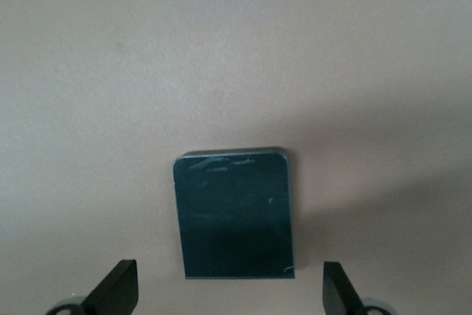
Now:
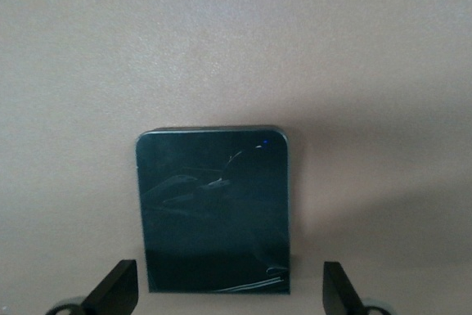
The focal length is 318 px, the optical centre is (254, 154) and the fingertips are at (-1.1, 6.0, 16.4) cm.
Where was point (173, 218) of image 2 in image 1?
[202, 221]
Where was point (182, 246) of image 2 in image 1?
[209, 242]
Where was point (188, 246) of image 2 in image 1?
[214, 242]
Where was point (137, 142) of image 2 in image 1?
[173, 164]
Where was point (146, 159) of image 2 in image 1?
[181, 177]
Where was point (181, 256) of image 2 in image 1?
[208, 250]
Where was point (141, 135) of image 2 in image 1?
[176, 159]
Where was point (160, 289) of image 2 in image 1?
[192, 276]
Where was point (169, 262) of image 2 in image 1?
[199, 255]
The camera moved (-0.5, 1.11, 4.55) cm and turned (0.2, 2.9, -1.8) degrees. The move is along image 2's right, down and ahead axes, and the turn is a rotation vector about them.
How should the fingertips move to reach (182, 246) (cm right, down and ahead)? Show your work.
Same point in image 1: (209, 242)
Lens distortion: small
Corrected for the turn = (209, 242) rotated by (-0.2, -2.9, 1.8) degrees = (190, 242)
Shift in x = 190 - 182 = 8 px, too small to triangulate
Estimated depth ≈ 15.4 cm
Right of the camera = (x - centre x) × depth / focal length = (182 - 254) × 15.4 / 318 = -3.5 cm
Down from the camera = (y - centre y) × depth / focal length = (246 - 154) × 15.4 / 318 = 4.5 cm
Offset = (right, down, depth) - fingertips = (-3.5, 4.5, 15.4) - (-1.1, 6.0, 16.4) = (-2.4, -1.5, -1.0) cm
Would closing now pinch that exact spot? maybe
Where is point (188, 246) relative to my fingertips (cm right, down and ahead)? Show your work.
Same point in image 1: (214, 242)
Lens distortion: small
Corrected for the turn = (214, 242) rotated by (-0.2, -2.9, 1.8) degrees = (195, 242)
Shift in x = 195 - 188 = 7 px, too small to triangulate
Estimated depth ≈ 15.4 cm
Right of the camera = (x - centre x) × depth / focal length = (188 - 254) × 15.4 / 318 = -3.2 cm
Down from the camera = (y - centre y) × depth / focal length = (246 - 154) × 15.4 / 318 = 4.5 cm
Offset = (right, down, depth) - fingertips = (-3.2, 4.5, 15.4) - (-1.1, 6.0, 16.4) = (-2.1, -1.5, -1.0) cm
Would closing now pinch that exact spot? maybe
